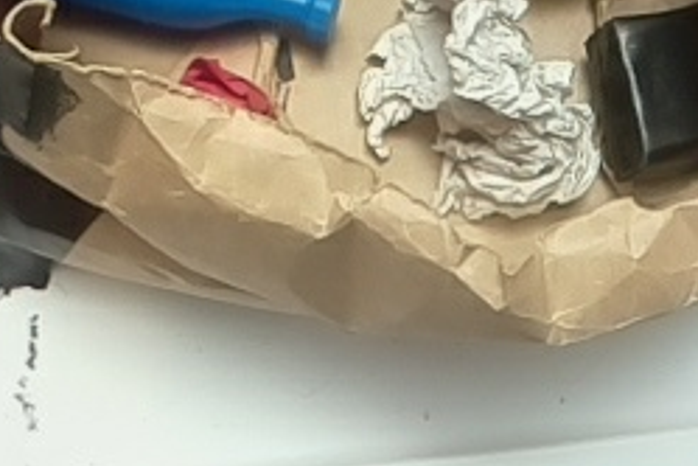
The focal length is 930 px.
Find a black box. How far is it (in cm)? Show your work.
Location: (671, 88)
Opposite edges: (644, 14), (694, 175)
Size in the image = √((694 − 644)² + (175 − 14)²) = 169 px
True size ≈ 5.0 cm
Depth = focal length × true size / size in the image = 930 × 5.0 / 169 = 27.5 cm
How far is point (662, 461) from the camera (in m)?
0.279
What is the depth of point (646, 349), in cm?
28.2
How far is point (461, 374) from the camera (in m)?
0.282
